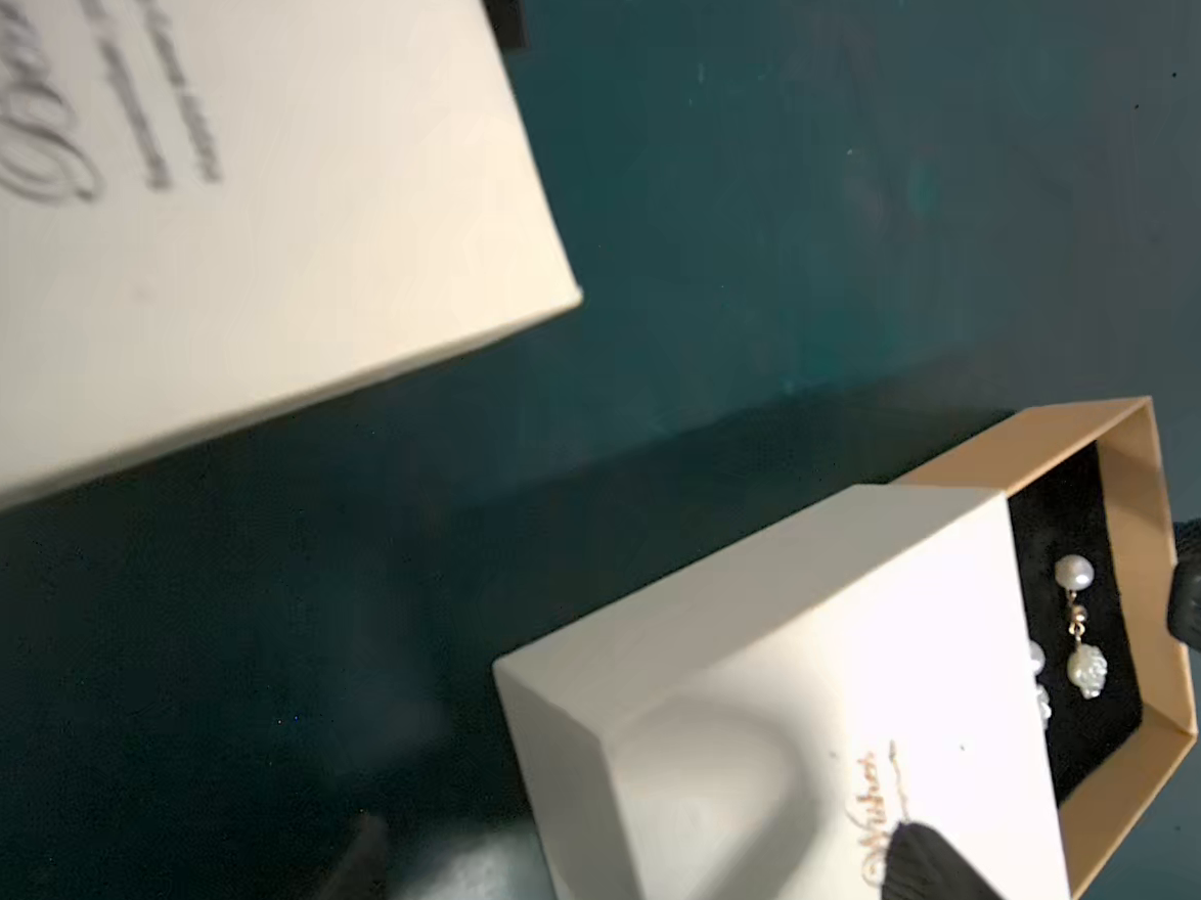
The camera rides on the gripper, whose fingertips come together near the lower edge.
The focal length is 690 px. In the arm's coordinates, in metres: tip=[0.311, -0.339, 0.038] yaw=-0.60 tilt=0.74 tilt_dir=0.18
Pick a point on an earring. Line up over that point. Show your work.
Earring: pixel (1087, 669)
Going straight down, the gripper lands at: (639, 865)
Offset right in the picture ≈ 0.130 m
Offset up in the picture ≈ 0.008 m
Picture right, in the arm's axes = (cos(yaw), sin(yaw)) = (cos(-0.60), sin(-0.60)) = (0.825, -0.565)
Picture up, in the arm's axes = (-sin(yaw), cos(yaw)) = (0.565, 0.825)
Move = offset right × picture right + offset up × picture up = 0.130 × (0.825, -0.565) + 0.008 × (0.565, 0.825) = (0.112, -0.067) m
Target = tip + move = (0.311, -0.339) + (0.112, -0.067) = (0.423, -0.406) m
Distance to move = √(0.112² + (-0.067)²) = 0.131 m
Lined up already (within 0.02 m)? 0.131 ≥ 0.02, so no
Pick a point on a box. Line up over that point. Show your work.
Box: pixel (1012, 456)
Going straight down, the gripper lands at: (639, 865)
Offset right in the picture ≈ 0.101 m
Offset up in the picture ≈ 0.056 m
Picture right, in the arm's axes = (cos(yaw), sin(yaw)) = (cos(-0.60), sin(-0.60)) = (0.825, -0.565)
Picture up, in the arm's axes = (-sin(yaw), cos(yaw)) = (0.565, 0.825)
Move = offset right × picture right + offset up × picture up = 0.101 × (0.825, -0.565) + 0.056 × (0.565, 0.825) = (0.115, -0.011) m
Target = tip + move = (0.311, -0.339) + (0.115, -0.011) = (0.426, -0.350) m
Distance to move = √(0.115² + (-0.011)²) = 0.116 m
Lined up already (within 0.02 m)? 0.116 ≥ 0.02, so no
